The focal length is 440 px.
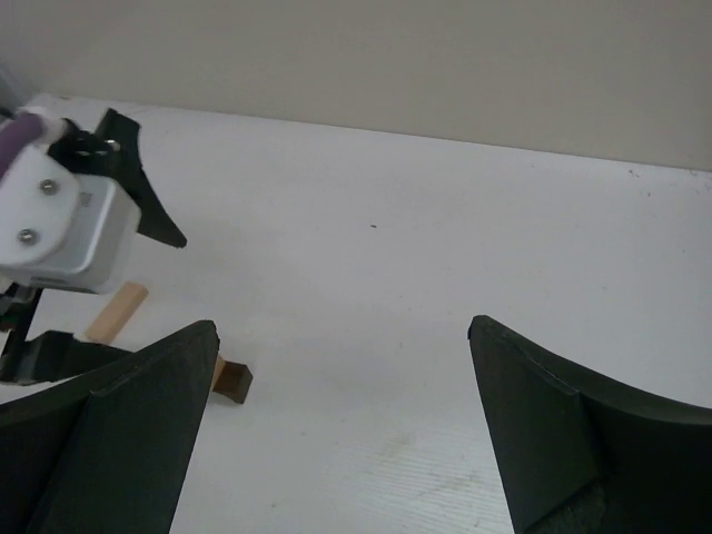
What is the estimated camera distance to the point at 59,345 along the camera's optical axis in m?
0.21

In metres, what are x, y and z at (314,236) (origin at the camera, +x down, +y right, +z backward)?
(-0.042, -0.054, -0.545)

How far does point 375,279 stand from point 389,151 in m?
0.23

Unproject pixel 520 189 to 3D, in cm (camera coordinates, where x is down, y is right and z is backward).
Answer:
(-10.6, 21.2, -57.5)

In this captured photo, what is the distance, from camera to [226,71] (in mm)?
643

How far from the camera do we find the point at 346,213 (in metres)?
0.57

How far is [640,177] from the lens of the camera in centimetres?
57.9

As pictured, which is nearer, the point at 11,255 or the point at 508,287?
the point at 11,255

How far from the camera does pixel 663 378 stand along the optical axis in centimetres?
41.6

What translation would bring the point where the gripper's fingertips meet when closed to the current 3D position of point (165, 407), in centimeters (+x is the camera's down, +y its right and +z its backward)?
(1.5, -4.3, 4.0)

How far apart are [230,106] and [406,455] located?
1.894ft

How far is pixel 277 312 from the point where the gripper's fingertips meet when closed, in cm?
34.4

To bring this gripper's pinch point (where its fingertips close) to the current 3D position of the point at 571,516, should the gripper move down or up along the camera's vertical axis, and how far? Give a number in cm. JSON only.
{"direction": "down", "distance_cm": 2.6}

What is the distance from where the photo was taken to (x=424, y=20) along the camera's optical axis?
20.29 inches

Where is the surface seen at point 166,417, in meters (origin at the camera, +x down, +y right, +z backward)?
(0.037, -0.048, -0.110)

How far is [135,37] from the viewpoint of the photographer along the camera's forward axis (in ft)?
2.08

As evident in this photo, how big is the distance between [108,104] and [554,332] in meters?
0.78

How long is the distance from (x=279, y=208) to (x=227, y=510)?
35.2 centimetres

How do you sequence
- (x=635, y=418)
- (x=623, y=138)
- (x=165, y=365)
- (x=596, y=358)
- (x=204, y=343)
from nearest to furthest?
(x=635, y=418)
(x=165, y=365)
(x=204, y=343)
(x=596, y=358)
(x=623, y=138)

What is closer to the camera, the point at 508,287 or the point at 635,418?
the point at 635,418

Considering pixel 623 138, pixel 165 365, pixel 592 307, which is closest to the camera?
pixel 165 365

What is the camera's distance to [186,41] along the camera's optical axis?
0.62 metres

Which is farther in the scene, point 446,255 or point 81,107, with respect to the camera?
point 81,107

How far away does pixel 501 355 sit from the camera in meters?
0.12

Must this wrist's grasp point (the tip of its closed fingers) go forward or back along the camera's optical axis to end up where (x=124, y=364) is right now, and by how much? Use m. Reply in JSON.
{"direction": "back", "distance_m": 0.047}

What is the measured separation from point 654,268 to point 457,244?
221 mm

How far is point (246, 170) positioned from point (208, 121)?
144 mm
